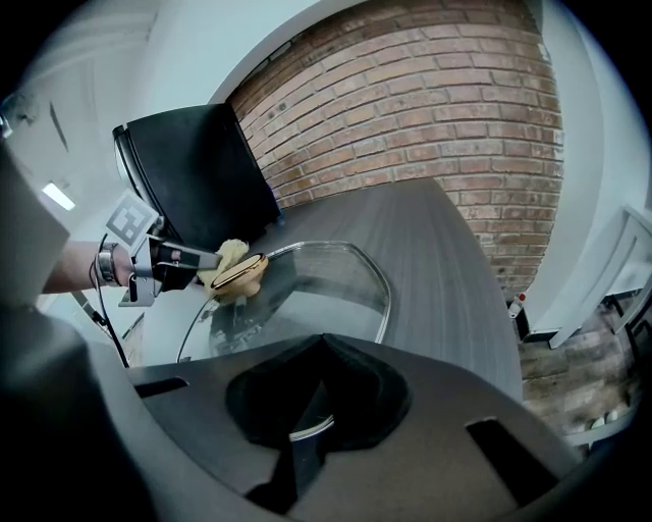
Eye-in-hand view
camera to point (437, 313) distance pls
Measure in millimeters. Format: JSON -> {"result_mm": 113}
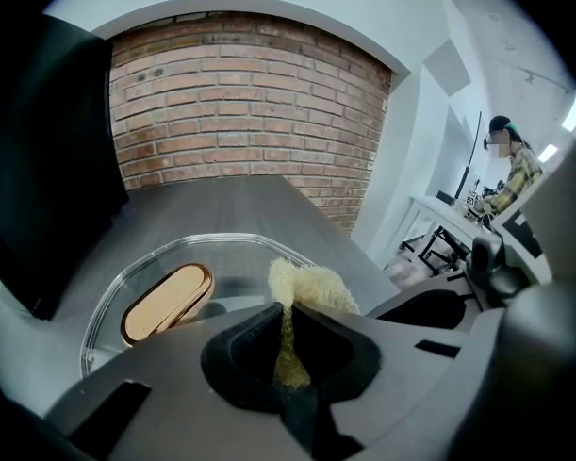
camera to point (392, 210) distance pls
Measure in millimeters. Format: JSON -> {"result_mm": 737}
